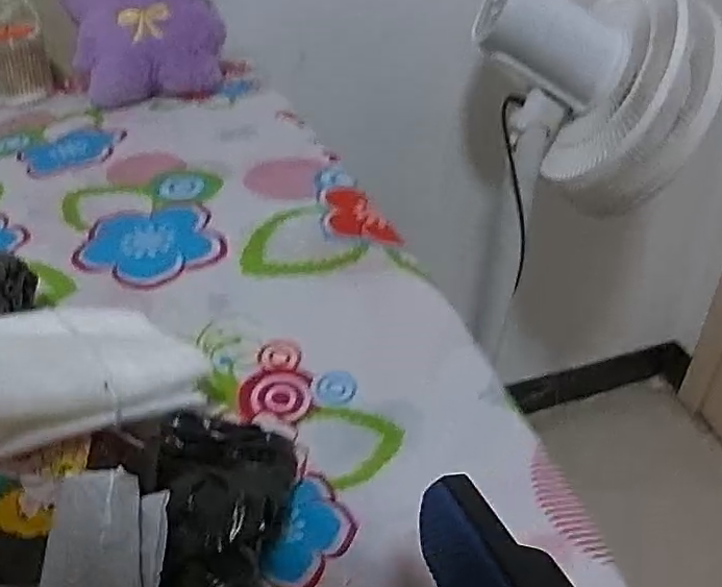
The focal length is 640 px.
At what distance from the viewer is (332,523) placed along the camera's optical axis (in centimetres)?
18.8

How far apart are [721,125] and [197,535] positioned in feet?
3.743

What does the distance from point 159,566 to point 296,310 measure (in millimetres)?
155

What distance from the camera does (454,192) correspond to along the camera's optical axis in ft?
2.872

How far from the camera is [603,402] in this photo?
1.273 meters

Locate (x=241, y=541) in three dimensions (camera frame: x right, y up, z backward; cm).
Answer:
(-2.6, -5.9, -14.2)

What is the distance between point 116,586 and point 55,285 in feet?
0.652

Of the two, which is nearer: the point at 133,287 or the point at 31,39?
the point at 133,287

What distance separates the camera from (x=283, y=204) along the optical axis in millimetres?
359

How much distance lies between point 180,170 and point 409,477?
27.3 cm

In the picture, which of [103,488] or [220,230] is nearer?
[103,488]

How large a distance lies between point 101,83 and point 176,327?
1.119 feet

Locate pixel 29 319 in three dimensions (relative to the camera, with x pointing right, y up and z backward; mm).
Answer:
(-115, -9, -203)

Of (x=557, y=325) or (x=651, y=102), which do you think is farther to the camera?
(x=557, y=325)

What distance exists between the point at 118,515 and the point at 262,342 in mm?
128

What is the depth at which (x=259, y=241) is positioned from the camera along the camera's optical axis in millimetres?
324

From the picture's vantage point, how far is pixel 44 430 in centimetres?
16.5

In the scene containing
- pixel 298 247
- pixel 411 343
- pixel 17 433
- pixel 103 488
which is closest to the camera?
pixel 103 488

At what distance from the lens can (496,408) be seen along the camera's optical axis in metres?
0.233

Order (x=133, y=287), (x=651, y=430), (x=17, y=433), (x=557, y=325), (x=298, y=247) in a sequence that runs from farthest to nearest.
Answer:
(x=651, y=430)
(x=557, y=325)
(x=298, y=247)
(x=133, y=287)
(x=17, y=433)

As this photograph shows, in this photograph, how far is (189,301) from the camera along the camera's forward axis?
280mm

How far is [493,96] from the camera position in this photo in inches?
32.10

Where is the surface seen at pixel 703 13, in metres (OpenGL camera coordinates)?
(0.368, 0.275, -0.545)
